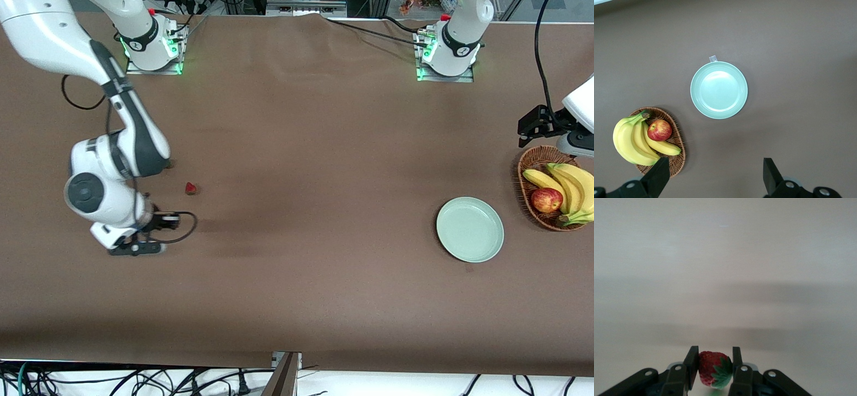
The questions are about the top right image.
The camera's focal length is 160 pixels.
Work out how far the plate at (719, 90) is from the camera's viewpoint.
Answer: 56.8 cm.
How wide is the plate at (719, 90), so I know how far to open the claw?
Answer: 20.1 cm.
